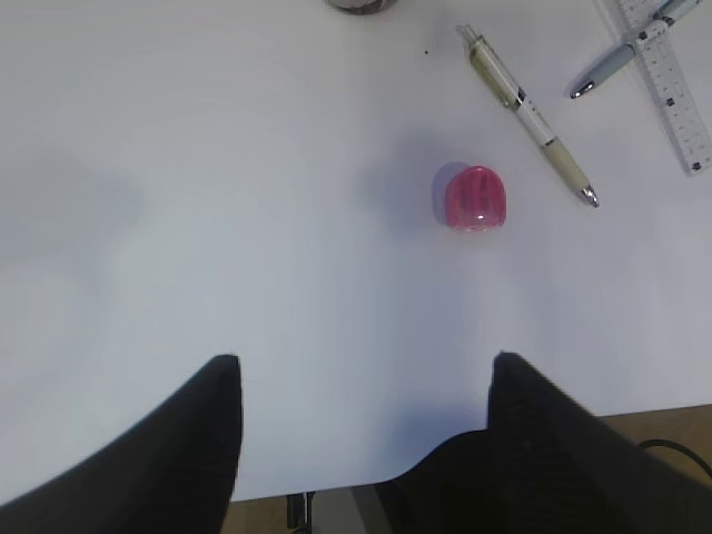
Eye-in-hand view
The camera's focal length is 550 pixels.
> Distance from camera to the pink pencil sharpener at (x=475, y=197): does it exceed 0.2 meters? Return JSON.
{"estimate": true}
